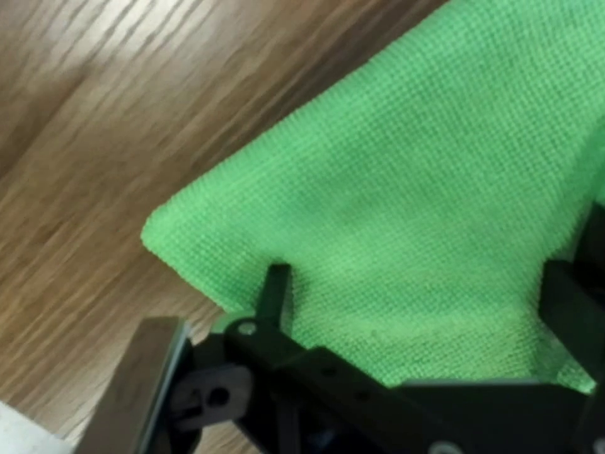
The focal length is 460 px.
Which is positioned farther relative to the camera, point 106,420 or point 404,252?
point 404,252

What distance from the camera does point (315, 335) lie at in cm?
16.0

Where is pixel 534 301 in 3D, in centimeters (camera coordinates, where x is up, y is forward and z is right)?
(-2.6, 15.5, 8.0)

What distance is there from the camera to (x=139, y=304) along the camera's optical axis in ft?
0.569

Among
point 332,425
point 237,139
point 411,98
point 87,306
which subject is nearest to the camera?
point 332,425

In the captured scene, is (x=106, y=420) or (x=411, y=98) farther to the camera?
(x=411, y=98)

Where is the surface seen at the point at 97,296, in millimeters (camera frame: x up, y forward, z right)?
(-25, 173, -73)

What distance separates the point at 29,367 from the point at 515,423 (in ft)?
0.576

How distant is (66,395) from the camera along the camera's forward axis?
0.618 ft

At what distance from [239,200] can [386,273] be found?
0.053 metres

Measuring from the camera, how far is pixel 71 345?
181 millimetres

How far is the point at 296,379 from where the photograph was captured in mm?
89

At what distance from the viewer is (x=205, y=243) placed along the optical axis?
0.147m

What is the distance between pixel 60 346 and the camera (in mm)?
181

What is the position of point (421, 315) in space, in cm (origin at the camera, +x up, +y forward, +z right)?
(-3.1, 15.8, 4.1)

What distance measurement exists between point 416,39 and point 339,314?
0.090 m

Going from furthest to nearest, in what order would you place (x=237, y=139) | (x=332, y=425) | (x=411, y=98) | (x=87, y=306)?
(x=87, y=306), (x=237, y=139), (x=411, y=98), (x=332, y=425)

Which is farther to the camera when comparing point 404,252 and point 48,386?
point 48,386

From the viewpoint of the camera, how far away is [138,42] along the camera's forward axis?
0.144 metres

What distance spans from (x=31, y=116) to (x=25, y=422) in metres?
1.178

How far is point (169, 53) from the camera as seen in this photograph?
144 mm

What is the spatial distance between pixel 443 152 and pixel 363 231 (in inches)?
1.38

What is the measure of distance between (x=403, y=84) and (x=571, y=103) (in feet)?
0.165
